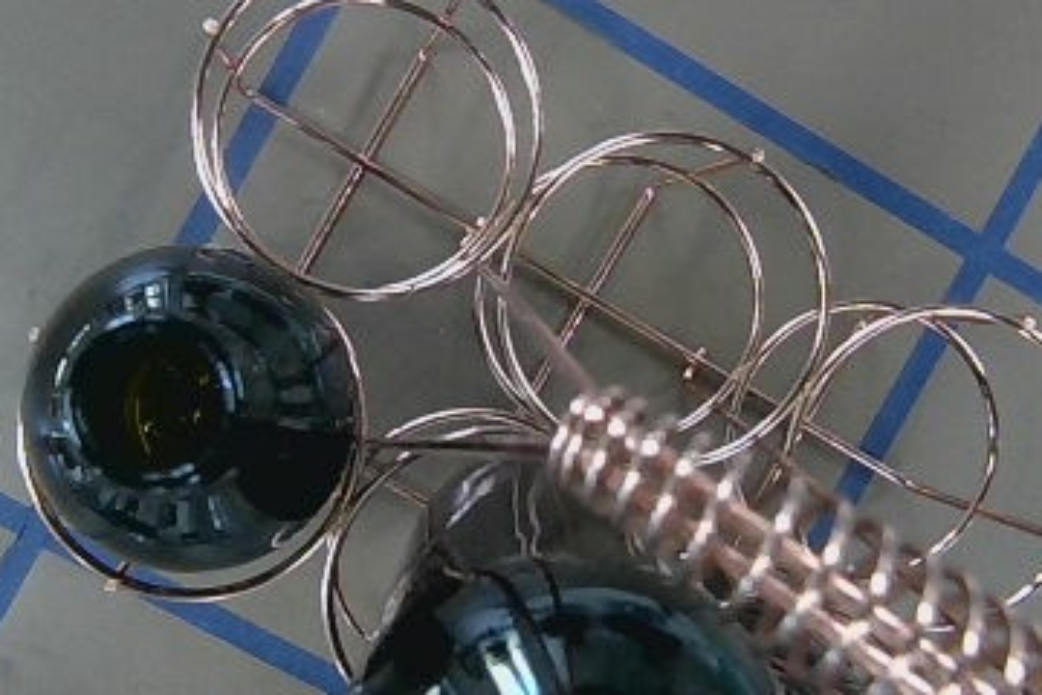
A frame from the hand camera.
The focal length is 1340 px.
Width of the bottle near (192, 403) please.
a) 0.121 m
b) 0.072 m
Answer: b)
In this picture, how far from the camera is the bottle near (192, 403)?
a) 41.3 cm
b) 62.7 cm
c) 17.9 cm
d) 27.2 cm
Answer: d)
